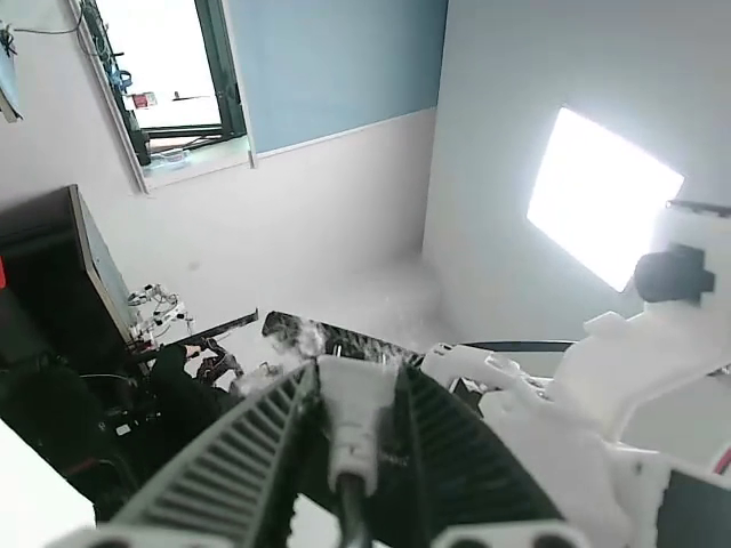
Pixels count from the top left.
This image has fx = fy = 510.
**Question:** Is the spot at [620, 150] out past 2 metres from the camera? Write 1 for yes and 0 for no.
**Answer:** 0

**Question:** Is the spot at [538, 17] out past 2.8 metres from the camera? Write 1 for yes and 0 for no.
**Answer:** 0

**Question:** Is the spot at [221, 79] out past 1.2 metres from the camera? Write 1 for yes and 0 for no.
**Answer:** 1

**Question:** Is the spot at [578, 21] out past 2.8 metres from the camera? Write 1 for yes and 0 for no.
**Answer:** 0

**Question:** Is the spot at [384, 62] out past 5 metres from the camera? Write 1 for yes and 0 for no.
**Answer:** 0

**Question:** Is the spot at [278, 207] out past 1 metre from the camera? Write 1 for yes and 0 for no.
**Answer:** 1

